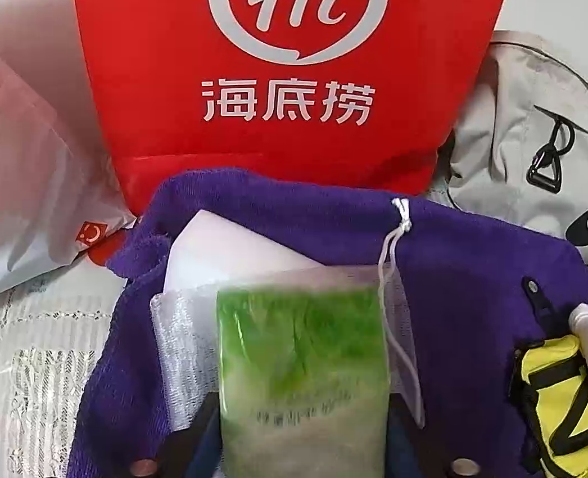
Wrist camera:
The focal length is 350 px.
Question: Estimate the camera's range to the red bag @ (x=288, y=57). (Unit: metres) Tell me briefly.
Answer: Looks like 0.166 m.

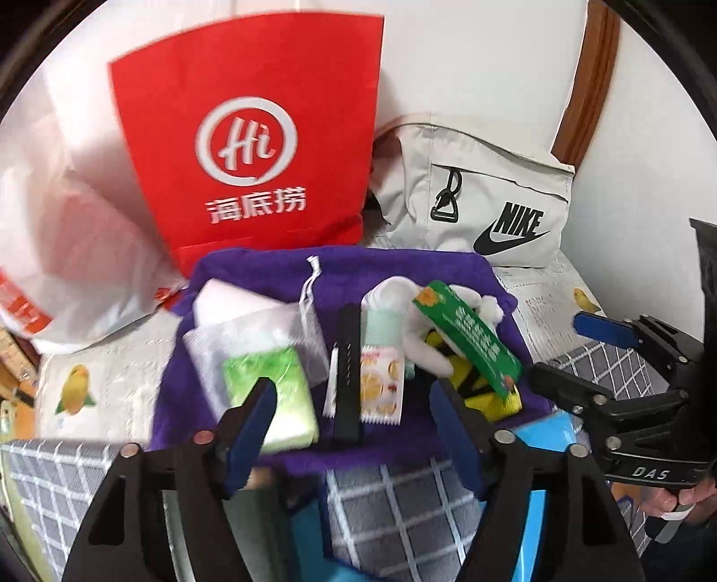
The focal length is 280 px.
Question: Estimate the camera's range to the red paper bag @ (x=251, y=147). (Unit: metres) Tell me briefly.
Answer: Looks like 0.191 m.

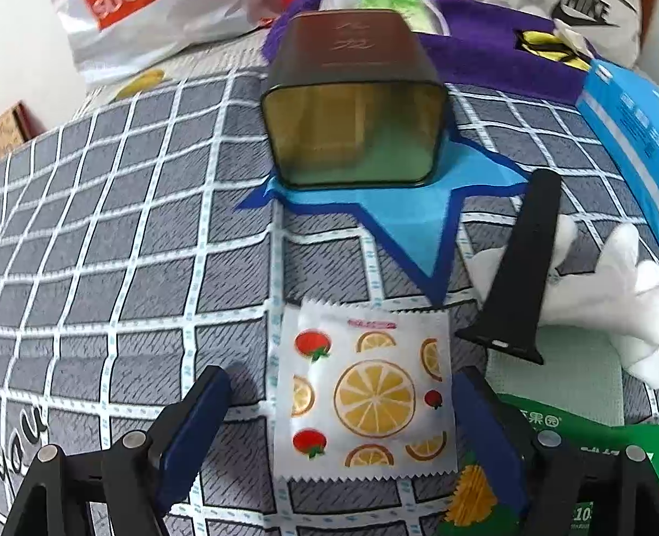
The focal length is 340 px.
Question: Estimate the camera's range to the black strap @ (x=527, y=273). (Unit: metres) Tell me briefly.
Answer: Looks like 0.112 m.

